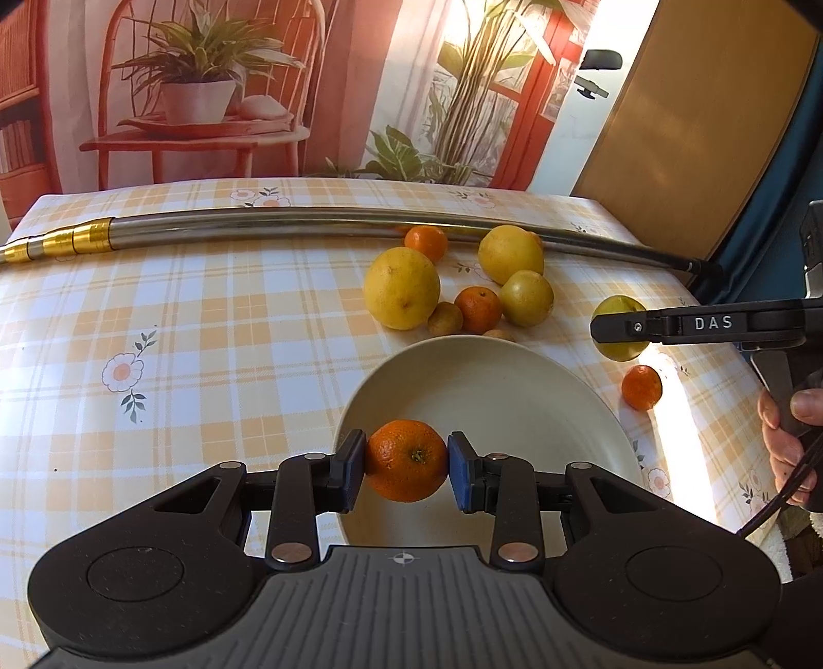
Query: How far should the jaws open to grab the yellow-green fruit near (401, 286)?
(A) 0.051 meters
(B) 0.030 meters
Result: A
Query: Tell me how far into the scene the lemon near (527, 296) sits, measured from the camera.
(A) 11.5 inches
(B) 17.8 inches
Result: A
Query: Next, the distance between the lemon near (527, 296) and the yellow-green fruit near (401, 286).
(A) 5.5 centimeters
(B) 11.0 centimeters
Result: B
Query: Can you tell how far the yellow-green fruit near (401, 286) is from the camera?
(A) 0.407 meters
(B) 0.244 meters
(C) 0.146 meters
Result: B
